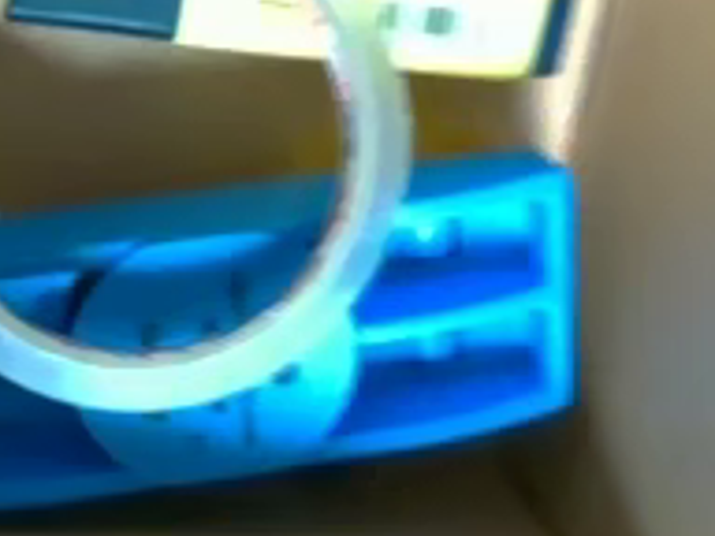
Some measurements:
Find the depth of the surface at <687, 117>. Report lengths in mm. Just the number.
249
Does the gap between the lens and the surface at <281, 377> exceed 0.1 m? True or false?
true
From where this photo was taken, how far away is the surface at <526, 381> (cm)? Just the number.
24.6
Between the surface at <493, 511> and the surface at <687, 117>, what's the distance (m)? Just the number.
0.093
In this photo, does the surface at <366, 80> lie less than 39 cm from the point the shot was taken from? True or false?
true
